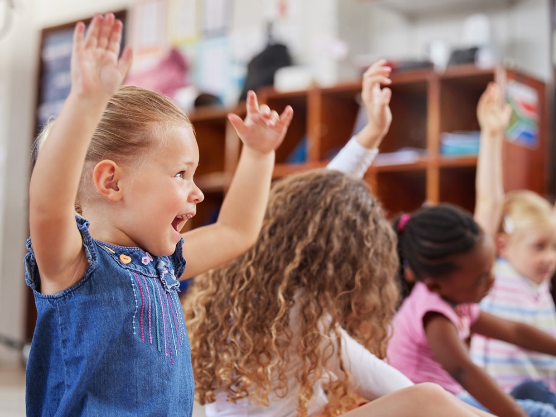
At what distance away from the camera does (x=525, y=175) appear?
3.01 metres

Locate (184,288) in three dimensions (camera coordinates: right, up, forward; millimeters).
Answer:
(-481, -413, 3676)

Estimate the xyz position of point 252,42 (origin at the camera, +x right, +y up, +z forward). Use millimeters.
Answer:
(-149, 965, 4135)

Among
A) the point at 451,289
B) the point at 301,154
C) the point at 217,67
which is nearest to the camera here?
the point at 451,289

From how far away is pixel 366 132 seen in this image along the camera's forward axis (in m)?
1.61

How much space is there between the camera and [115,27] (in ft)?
2.46

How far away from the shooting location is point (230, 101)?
4160 mm

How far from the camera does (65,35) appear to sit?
4957 mm

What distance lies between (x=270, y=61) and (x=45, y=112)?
196 centimetres

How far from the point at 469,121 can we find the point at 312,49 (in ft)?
3.37

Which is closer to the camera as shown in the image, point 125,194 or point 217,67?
point 125,194

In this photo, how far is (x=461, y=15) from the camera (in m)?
3.43

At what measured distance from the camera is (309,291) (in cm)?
131

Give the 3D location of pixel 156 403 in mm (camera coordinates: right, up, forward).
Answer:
(-156, -250, 913)

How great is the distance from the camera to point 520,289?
2.28 m

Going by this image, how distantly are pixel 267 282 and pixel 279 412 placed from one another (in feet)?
0.77

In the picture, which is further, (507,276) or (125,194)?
(507,276)

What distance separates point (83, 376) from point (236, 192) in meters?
0.49

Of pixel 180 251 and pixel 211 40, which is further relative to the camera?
pixel 211 40

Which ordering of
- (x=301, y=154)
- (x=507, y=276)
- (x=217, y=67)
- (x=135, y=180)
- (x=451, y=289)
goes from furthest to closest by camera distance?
(x=217, y=67), (x=301, y=154), (x=507, y=276), (x=451, y=289), (x=135, y=180)

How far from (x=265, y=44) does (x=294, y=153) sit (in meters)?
0.72

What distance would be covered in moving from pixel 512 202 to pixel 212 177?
1876 millimetres

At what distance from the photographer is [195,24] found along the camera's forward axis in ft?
14.5
